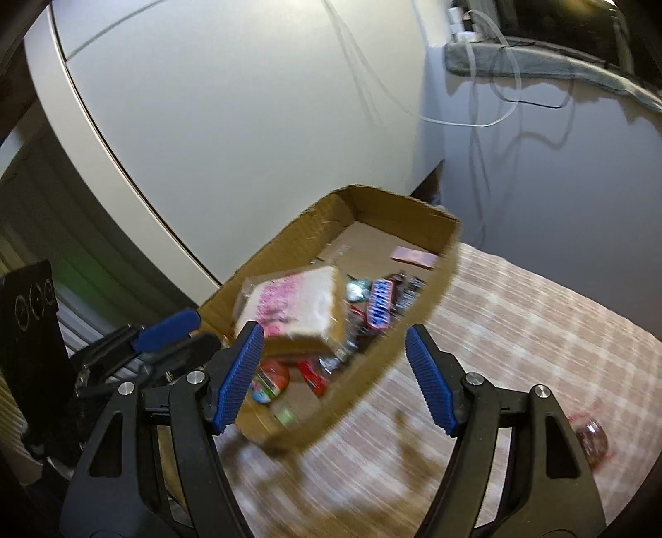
Q1. Assess if the blue bar @ (381, 304) is at a larger distance from the camera than pixel (372, 97).
A1. no

Q2. Need depth of pixel (501, 271) from the camera. Use inches.
A2. about 8.9 inches

Q3. Give the depth of the open cardboard box @ (435, 272) relative to the camera. Use inches.
A3. about 7.3 inches

Q4. Distance of pixel (414, 426) from the lens (inches)?
A4. about 6.6 inches

Q5. Which is farther away in this picture, pixel (299, 48) or pixel (546, 254)?
A5. pixel (546, 254)

Q6. Which is the more distant of pixel (241, 471) and pixel (153, 332)?
A6. pixel (241, 471)

